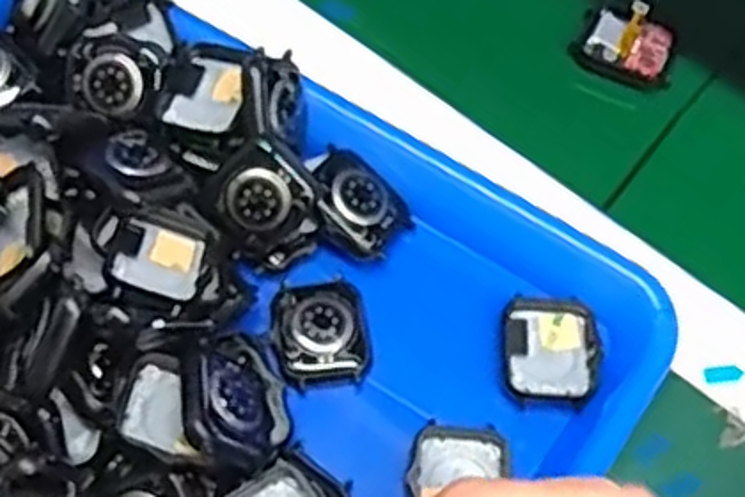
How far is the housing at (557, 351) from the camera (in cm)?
41.9
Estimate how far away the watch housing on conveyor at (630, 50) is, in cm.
48.9
